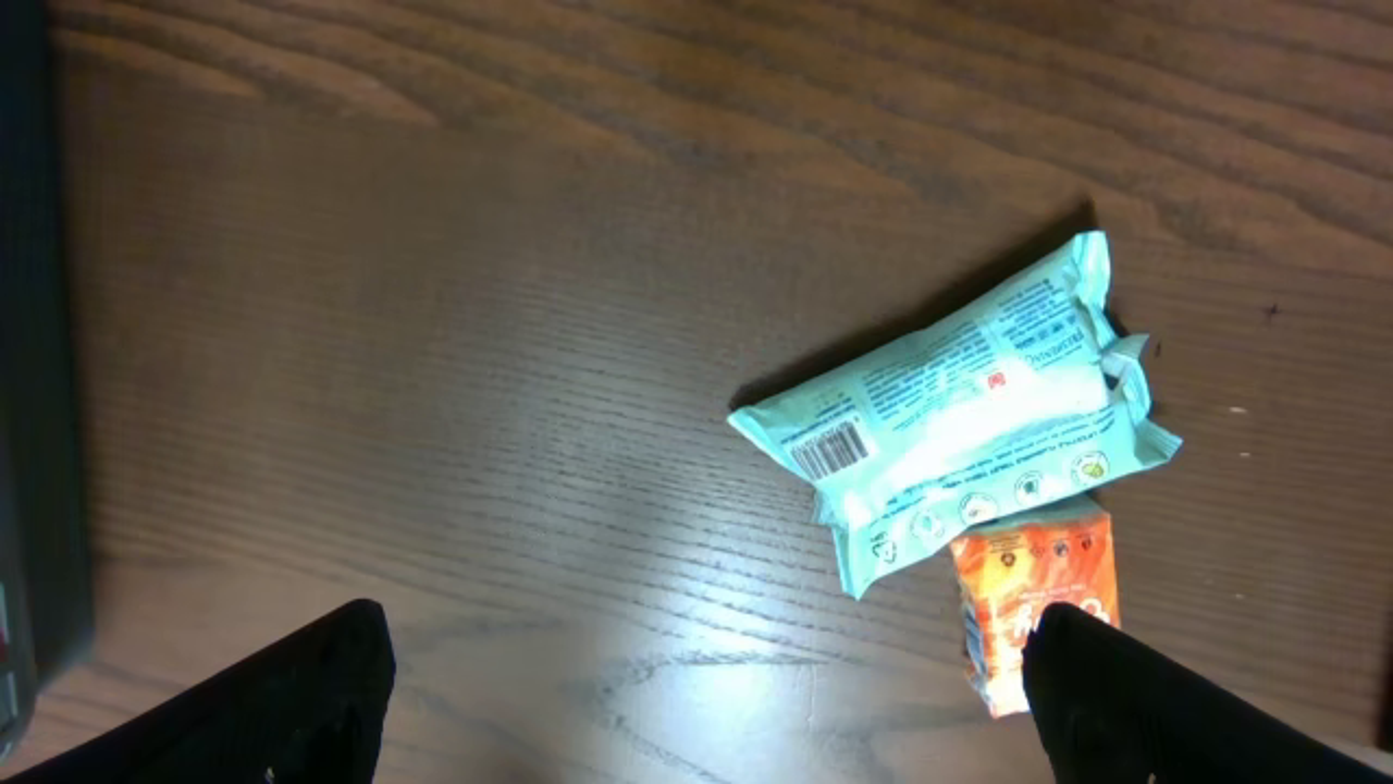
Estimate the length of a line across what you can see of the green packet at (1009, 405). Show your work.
Actual span: about 12.1 cm
Edge pixels: (817, 505), (1144, 336)
Apparent span = sqrt((1144 - 817)^2 + (505 - 336)^2) = 368 px
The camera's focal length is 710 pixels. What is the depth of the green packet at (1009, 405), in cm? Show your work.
Depth = focal length * actual span / apparent span = 710 * 12.1 / 368 = 23.3 cm
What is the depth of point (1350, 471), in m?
0.254
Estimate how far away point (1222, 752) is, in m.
0.061
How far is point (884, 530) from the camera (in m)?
0.246
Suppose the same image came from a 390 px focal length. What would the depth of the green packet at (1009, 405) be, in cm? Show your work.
Depth = focal length * actual span / apparent span = 390 * 12.1 / 368 = 12.8 cm
